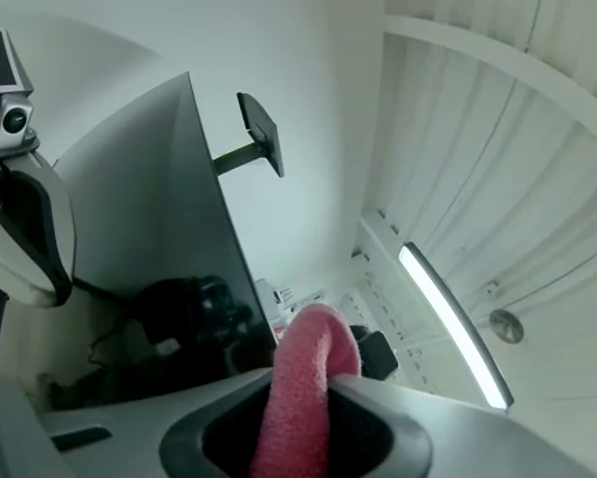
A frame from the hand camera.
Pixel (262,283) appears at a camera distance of 2446mm.
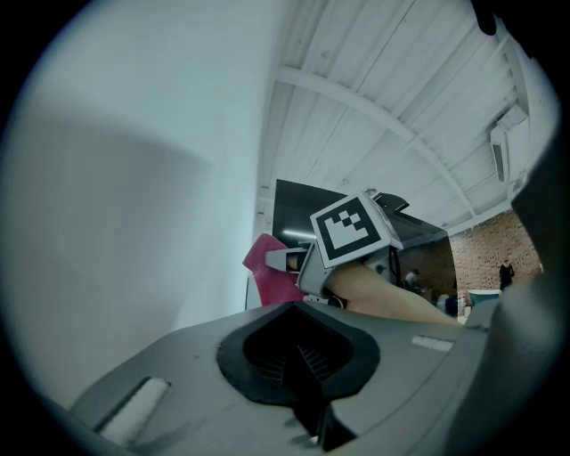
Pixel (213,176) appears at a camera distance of 229mm.
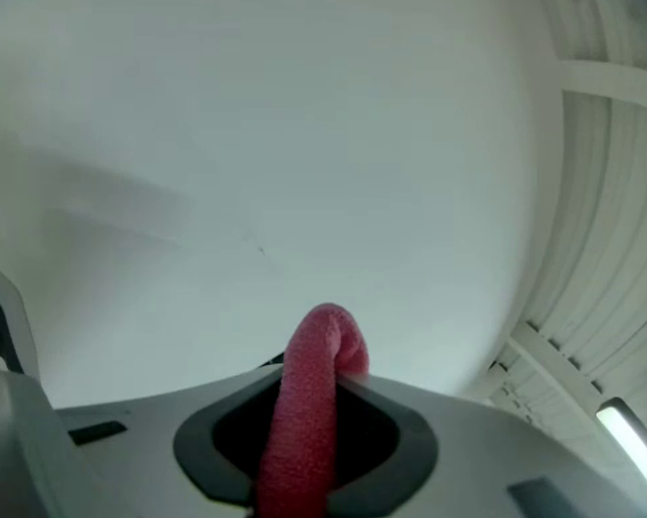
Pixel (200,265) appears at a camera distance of 210mm.
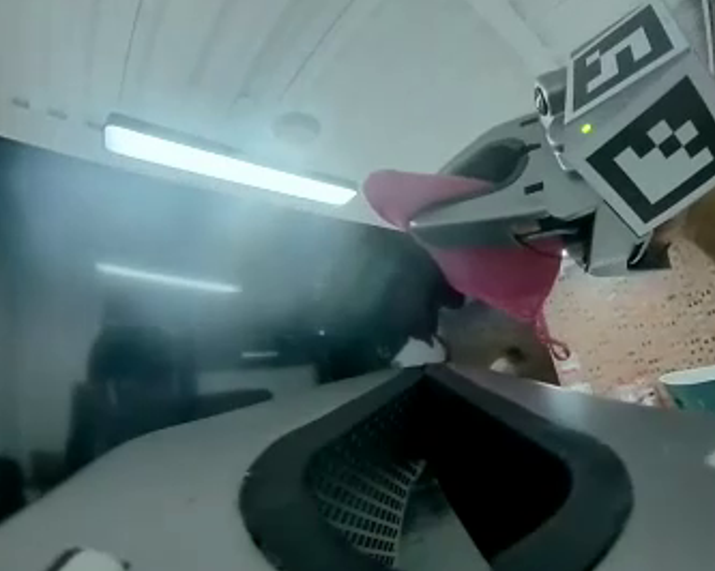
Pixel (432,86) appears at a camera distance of 1377mm.
